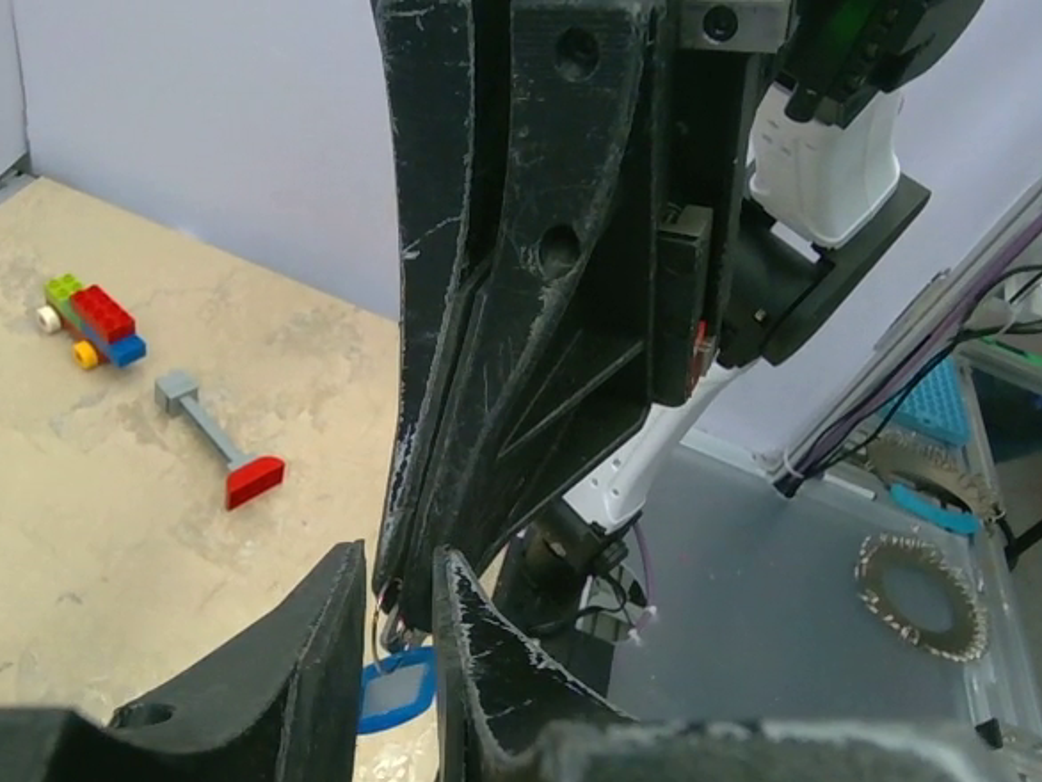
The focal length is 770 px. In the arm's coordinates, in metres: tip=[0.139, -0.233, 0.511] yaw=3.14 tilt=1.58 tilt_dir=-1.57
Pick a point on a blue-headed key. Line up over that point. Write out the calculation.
Blue-headed key: pixel (399, 688)
Going straight down, the gripper lands at: (394, 567)
Error right in the image ~ 0.007 m
Error up in the image ~ -0.012 m
Image right, in the arm's axes = (cos(yaw), sin(yaw)) = (cos(3.14), sin(3.14)) = (-1.000, 0.002)
Image up, in the arm's axes = (-sin(yaw), cos(yaw)) = (-0.002, -1.000)
Move = error right * image right + error up * image up = 0.007 * (-1.000, 0.002) + (-0.012) * (-0.002, -1.000) = (-0.007, 0.012) m
Target = tip + move = (0.139, -0.233) + (-0.007, 0.012) = (0.132, -0.221) m
Length of the move = sqrt((-0.007)**2 + 0.012**2) = 0.014 m
Lined up before the move (within 0.02 m)? 0.014 < 0.02, so yes
